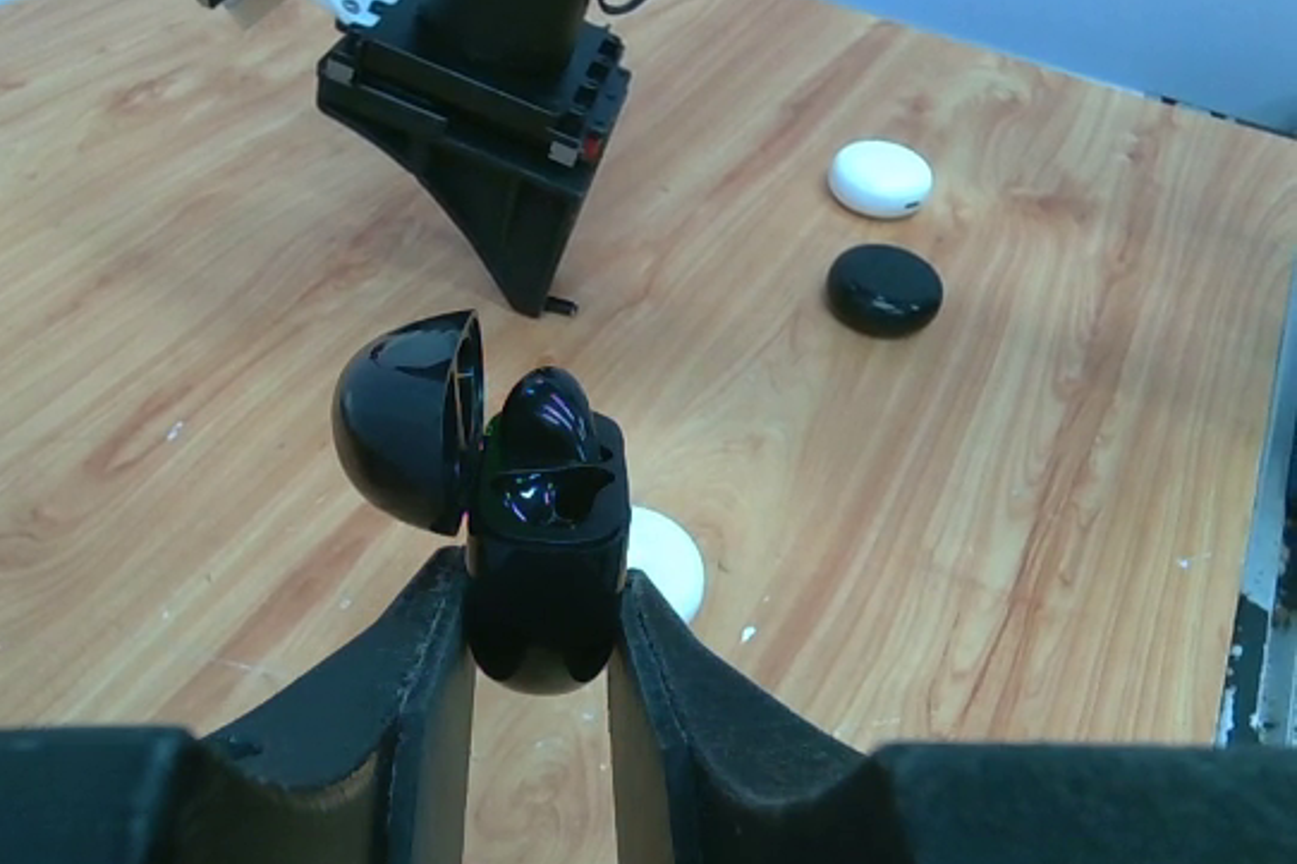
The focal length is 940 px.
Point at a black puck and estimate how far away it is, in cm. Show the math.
Position in the image: (884, 293)
Endpoints: (826, 290), (941, 290)
Apparent size = 941 - 826 = 115 px
True size: about 4.8 cm
Depth = focal length * true size / apparent size = 940 * 4.8 / 115 = 39.2 cm
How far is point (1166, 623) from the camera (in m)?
0.312
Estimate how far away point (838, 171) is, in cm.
45.9
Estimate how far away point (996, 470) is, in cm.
35.4
